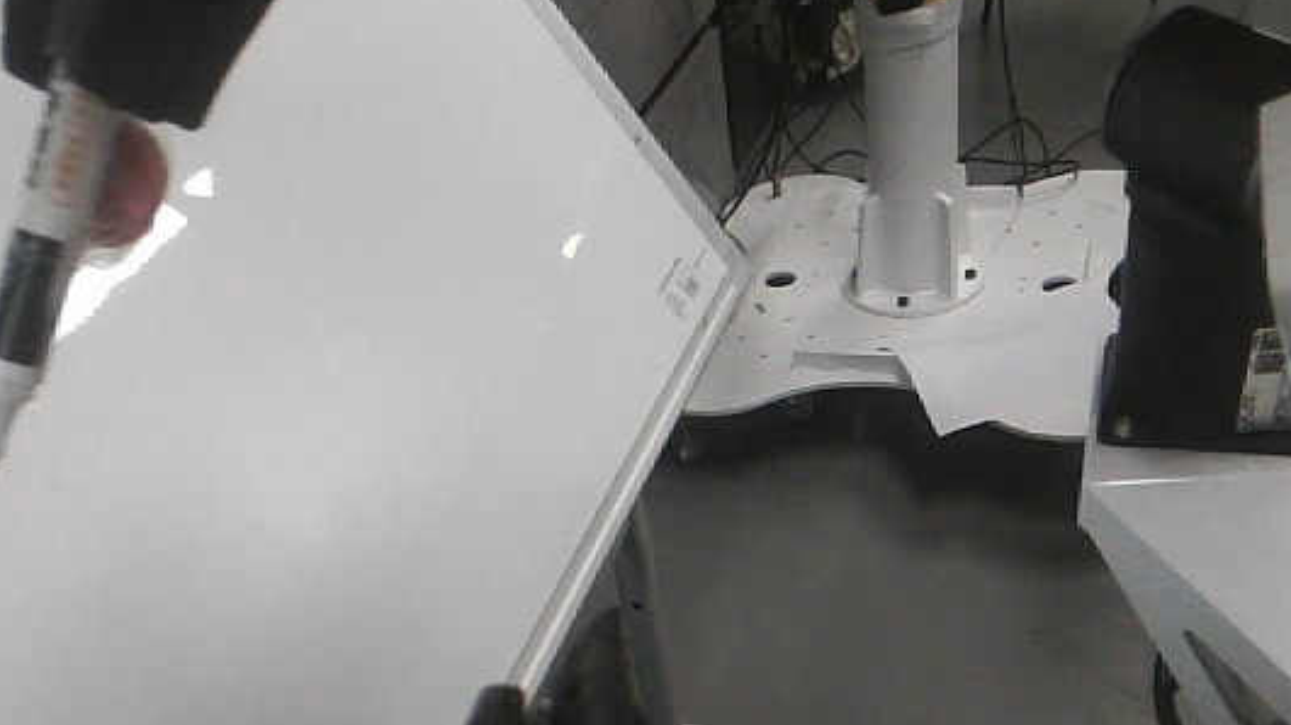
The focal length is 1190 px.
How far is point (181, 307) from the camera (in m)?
0.48
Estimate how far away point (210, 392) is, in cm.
48.3
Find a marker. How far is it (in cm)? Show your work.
Location: (79, 125)
Opposite edges: (4, 273), (64, 291)
Size in the image = √((64 - 4)² + (291 - 273)²) = 63 px
Real size ≈ 1.4 cm
Depth = focal length × real size / size in the image = 1190 × 1.4 / 63 = 26.4 cm
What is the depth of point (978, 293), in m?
1.81
